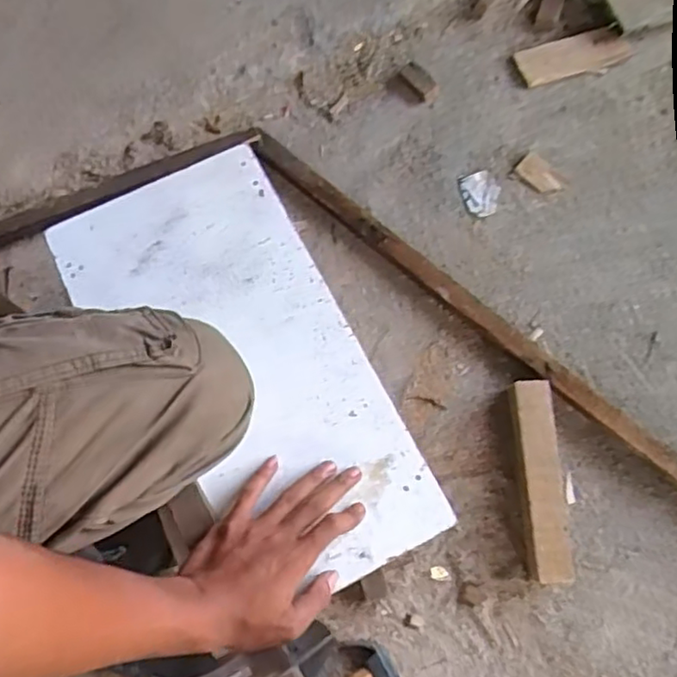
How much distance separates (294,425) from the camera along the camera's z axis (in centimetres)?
57.5

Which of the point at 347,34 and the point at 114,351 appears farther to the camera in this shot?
the point at 347,34

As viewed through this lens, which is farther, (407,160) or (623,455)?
(407,160)

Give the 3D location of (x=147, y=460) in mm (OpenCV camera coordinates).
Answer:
(-123, 79, 421)

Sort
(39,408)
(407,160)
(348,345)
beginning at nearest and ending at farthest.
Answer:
(39,408) < (348,345) < (407,160)

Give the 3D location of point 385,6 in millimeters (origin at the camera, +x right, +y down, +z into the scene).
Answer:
(72, -512, 1003)

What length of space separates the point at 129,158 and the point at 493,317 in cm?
56.8

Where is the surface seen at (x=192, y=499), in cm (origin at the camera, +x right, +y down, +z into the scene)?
(-11.8, 13.1, 52.8)

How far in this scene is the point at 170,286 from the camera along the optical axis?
0.618 meters

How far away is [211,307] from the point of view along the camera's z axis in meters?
0.610

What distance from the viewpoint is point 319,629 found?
741mm

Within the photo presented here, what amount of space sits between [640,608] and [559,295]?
39.9 centimetres

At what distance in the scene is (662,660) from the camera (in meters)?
0.751

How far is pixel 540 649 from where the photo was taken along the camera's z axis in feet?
2.498

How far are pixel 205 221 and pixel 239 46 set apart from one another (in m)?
0.472

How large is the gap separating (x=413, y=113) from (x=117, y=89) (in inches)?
17.41

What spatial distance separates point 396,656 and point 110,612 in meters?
0.499

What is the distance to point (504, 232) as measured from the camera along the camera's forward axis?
915 mm

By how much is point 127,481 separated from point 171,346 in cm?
9.1

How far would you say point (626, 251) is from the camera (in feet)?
2.993

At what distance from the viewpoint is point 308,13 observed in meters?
0.995

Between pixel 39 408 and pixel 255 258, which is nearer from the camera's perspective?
pixel 39 408

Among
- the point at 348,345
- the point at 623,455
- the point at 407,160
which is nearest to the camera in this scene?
the point at 348,345
